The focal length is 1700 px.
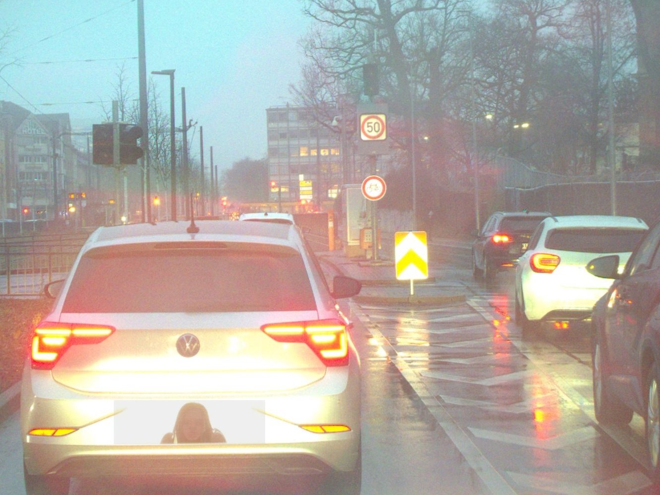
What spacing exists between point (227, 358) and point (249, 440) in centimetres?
39

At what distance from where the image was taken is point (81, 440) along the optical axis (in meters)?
7.78

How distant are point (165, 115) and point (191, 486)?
1697 mm

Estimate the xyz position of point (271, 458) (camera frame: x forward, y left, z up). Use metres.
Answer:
(7.83, 0.27, -0.96)

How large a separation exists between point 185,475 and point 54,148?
160 centimetres

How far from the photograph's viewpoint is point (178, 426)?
780cm

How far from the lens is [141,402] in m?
7.86

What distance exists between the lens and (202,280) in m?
7.90

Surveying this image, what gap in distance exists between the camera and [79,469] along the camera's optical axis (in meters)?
7.81

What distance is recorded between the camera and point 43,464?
7.74m

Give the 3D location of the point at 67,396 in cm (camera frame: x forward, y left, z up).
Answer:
(784, 121, -68)

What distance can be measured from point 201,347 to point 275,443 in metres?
0.55

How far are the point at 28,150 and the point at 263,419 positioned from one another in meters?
1.62

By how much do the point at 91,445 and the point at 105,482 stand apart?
0.18 m

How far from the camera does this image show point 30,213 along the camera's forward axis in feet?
25.3

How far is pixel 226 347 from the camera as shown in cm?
786

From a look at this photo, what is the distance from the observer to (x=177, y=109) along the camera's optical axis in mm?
7827

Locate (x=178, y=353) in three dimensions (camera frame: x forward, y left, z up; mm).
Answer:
(7851, 701, -488)
